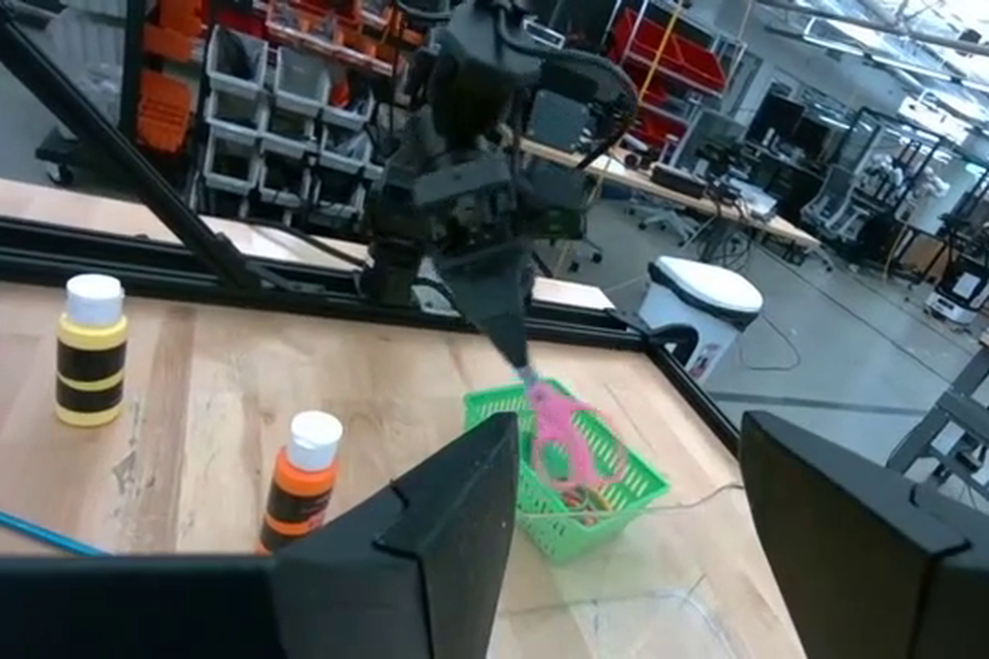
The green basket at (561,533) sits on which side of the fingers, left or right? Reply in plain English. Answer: From what I can see, left.
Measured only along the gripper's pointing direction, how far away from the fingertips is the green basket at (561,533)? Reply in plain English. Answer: 25.8 centimetres ahead.
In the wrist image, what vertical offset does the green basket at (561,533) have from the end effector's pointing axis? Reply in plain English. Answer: Jog 23.3 centimetres down.
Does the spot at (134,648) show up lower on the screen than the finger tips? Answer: Yes.
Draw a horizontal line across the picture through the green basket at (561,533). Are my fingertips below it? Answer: No.
